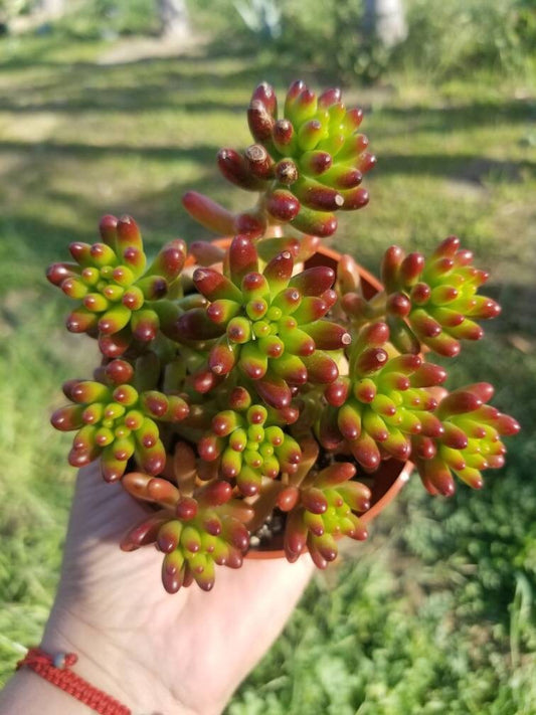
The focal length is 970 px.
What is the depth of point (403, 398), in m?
0.292
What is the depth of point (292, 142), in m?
0.282
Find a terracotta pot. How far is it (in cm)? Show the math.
Pixel: (389, 468)
Edge pixels: (335, 250), (362, 522)
Span in the image = sqrt((362 - 335)^2 + (522 - 250)^2) = 273 px
True span ≈ 9.3 cm
Depth = focal length * true span / span in the image = 970 * 9.3 / 273 = 33.0 cm
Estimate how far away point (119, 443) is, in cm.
28.6
